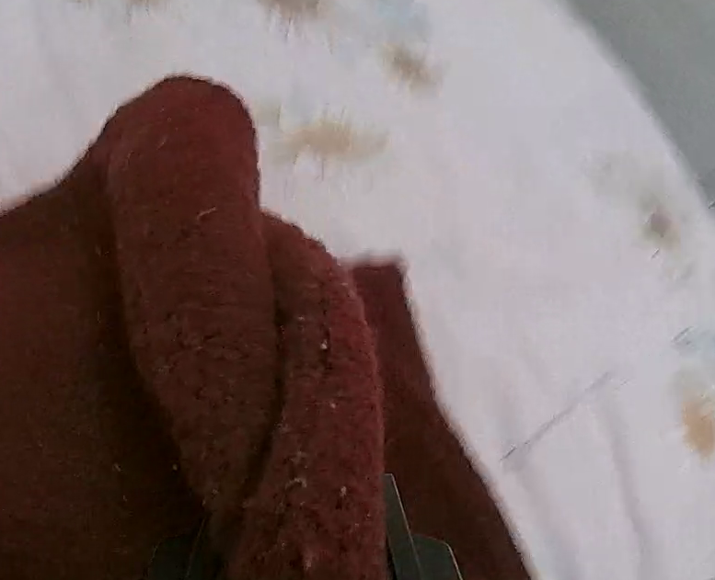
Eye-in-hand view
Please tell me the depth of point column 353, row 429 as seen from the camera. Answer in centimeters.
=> Looks like 8.5 centimeters.
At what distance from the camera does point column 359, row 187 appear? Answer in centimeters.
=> I'd estimate 32.1 centimeters.
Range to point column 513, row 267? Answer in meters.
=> The depth is 0.346 meters.
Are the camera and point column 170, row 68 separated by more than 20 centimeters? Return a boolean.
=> True
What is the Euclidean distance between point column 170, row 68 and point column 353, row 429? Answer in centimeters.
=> Close to 29.3 centimeters.
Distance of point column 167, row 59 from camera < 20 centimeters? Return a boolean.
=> False
